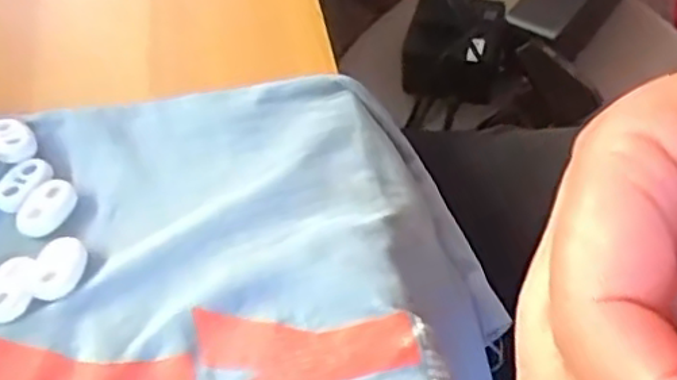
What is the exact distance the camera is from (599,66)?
2.177 feet

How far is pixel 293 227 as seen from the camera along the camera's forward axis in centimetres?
26.5

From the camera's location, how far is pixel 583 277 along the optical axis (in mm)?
134

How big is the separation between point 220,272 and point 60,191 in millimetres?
69

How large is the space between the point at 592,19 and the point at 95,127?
1.449 ft

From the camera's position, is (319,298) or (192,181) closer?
(319,298)

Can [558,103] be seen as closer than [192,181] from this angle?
No

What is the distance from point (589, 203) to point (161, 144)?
0.629 ft

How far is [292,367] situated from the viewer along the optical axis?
0.233 meters

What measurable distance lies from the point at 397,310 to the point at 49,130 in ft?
0.505

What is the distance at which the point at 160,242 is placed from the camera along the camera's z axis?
26.7 cm

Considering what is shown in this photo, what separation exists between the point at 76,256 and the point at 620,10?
54.0 centimetres

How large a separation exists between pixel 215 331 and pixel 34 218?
0.256 feet

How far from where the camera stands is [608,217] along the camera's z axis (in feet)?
0.448

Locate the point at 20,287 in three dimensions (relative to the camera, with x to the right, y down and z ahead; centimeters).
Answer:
(-9.9, 3.1, 26.1)

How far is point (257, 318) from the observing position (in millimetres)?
247

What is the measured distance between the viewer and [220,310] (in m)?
0.249

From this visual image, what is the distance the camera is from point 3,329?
255mm

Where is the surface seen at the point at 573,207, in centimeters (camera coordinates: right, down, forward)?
(4.4, 0.3, 14.4)

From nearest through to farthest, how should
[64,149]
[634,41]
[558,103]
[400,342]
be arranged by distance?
1. [400,342]
2. [64,149]
3. [558,103]
4. [634,41]

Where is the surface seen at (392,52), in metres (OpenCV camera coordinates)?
(0.048, -0.122, 0.700)

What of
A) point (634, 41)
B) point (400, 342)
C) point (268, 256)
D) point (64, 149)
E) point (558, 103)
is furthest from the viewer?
point (634, 41)

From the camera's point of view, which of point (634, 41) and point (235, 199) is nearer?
point (235, 199)
